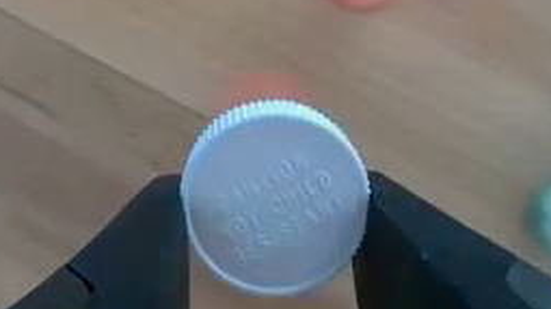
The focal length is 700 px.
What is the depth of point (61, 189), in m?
0.34
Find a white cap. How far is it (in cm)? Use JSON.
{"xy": [273, 182], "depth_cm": 9.4}
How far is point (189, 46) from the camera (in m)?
0.20
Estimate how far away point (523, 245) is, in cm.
19.5
